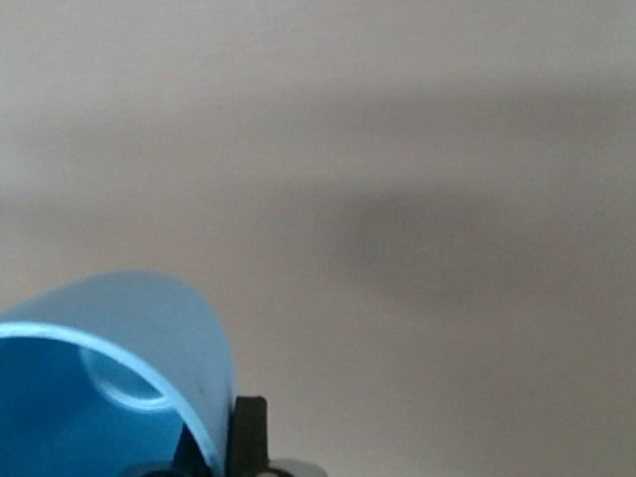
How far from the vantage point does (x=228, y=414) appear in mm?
157

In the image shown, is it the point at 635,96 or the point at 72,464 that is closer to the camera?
the point at 72,464

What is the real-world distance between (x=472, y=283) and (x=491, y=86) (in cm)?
12.6

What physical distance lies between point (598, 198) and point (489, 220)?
64mm

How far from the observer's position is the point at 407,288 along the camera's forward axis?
1.490ft

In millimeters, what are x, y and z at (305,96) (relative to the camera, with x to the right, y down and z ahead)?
(-9, -100, 450)

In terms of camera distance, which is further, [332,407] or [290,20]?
[332,407]

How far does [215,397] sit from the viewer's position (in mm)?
150

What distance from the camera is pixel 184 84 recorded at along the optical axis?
19.84 inches

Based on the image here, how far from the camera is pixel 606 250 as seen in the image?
37.9 centimetres

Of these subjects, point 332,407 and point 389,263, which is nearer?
point 389,263

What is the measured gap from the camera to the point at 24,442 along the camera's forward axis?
18.3 centimetres

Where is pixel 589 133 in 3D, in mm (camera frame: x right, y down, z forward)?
(150, -59, 365)

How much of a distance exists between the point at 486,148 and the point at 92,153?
367 millimetres

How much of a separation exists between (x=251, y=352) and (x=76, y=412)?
1.150 ft

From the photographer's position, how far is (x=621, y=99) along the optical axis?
1.153 feet

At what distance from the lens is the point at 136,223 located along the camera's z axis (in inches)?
22.93

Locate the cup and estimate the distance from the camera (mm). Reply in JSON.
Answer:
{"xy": [51, 435], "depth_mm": 192}
